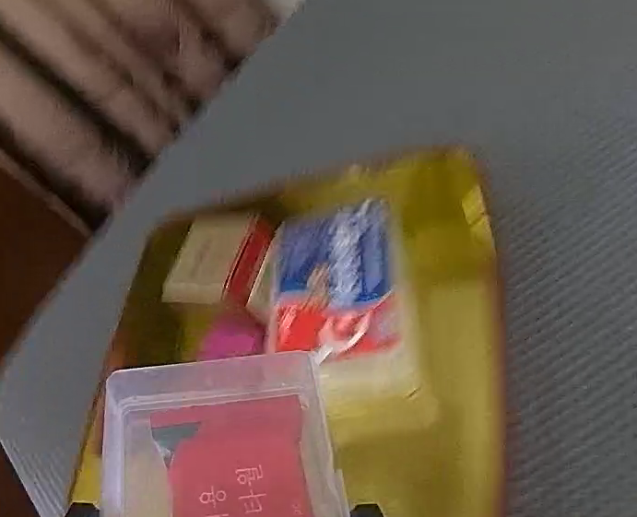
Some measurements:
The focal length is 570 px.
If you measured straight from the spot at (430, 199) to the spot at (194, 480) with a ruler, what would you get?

About 219 millimetres

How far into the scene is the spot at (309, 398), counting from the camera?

About 127 millimetres

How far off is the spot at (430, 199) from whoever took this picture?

About 296 millimetres

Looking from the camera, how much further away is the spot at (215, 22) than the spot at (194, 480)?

About 711 millimetres

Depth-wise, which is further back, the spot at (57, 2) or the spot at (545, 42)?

The spot at (57, 2)

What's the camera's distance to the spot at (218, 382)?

About 129 millimetres

